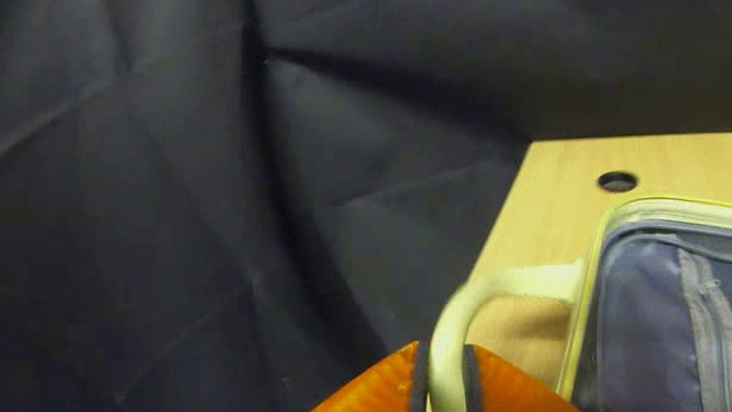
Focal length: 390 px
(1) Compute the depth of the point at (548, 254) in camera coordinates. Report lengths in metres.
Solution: 0.398 m.
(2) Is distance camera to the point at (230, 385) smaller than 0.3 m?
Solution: No.
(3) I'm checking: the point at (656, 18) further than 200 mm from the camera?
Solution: Yes.
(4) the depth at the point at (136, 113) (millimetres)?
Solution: 498 mm.
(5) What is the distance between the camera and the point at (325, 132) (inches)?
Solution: 26.6 in.
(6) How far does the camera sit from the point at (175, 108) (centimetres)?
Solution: 54.6 cm.
